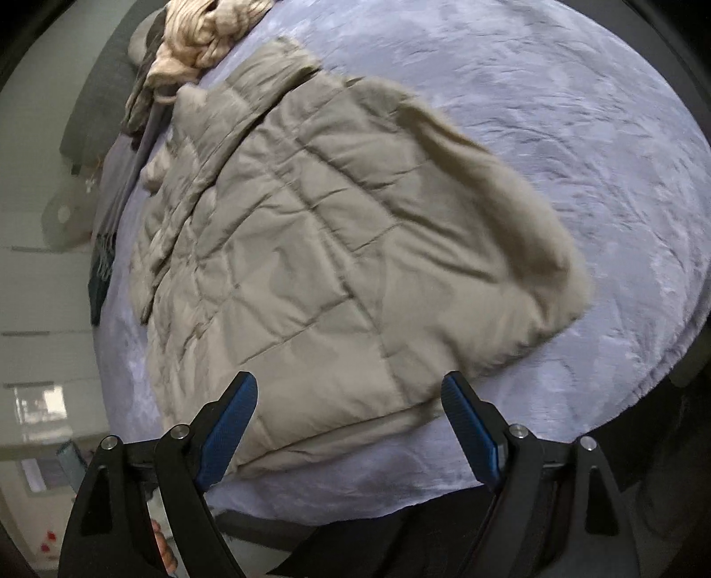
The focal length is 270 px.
What distance is the point at 303,241 from the camera at (cm)? Roughly 17.7 cm.
Distance of the point at 221,414 from the lens (cm)? It's 8.2 cm away.
Give the depth of the point at 270,95 relative to the camera. I need it in cm. Looks like 20.9 cm.
Report the depth value at the point at 274,400. I need it in cm. 15.9 cm.
Is it the point at 249,441 or the point at 491,455 that's farther from the camera? The more distant is the point at 249,441.
